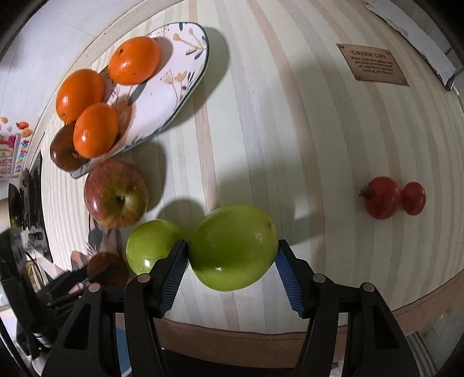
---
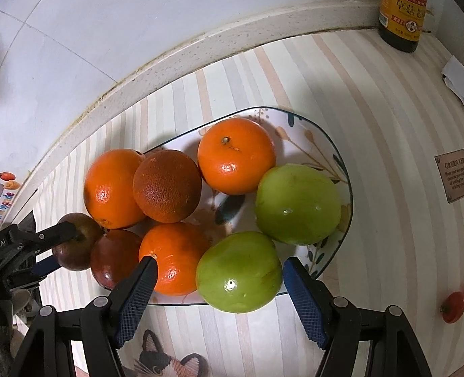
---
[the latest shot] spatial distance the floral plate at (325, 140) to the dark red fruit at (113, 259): 0.201 metres.
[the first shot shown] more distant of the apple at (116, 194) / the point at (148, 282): The apple at (116, 194).
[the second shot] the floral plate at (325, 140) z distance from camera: 0.148 metres.
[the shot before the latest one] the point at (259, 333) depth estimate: 0.142 metres.
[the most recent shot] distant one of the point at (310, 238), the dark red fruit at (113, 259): The dark red fruit at (113, 259).
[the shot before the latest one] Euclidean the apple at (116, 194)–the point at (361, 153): 0.196 metres.
